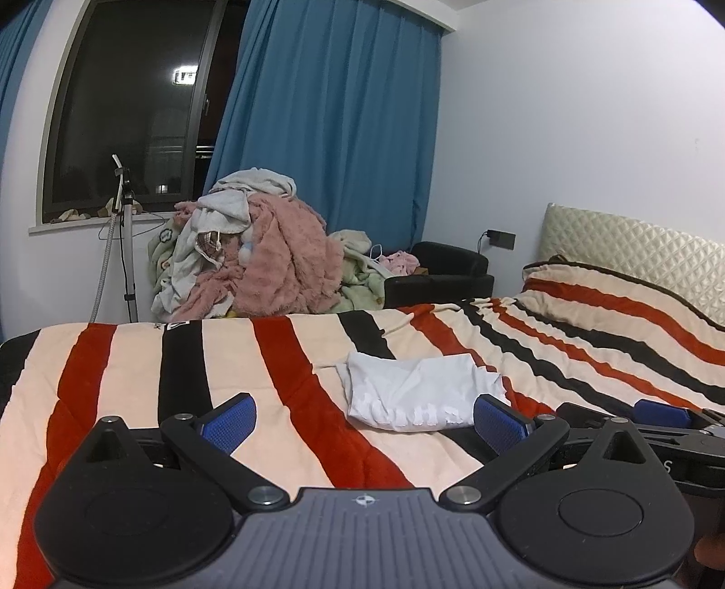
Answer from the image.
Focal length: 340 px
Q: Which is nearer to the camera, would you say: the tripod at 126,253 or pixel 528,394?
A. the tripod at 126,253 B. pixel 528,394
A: B. pixel 528,394
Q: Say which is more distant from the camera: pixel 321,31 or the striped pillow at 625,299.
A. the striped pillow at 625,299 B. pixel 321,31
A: B. pixel 321,31
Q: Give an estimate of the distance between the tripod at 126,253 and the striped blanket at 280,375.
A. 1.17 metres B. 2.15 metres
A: A. 1.17 metres
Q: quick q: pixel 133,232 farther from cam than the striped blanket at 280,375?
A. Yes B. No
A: A. Yes
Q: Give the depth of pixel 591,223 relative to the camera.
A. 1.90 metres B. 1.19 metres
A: B. 1.19 metres
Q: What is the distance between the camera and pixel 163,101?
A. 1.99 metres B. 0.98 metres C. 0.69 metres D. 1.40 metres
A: D. 1.40 metres
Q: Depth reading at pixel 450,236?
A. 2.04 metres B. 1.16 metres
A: A. 2.04 metres
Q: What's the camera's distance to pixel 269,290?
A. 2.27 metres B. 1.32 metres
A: B. 1.32 metres
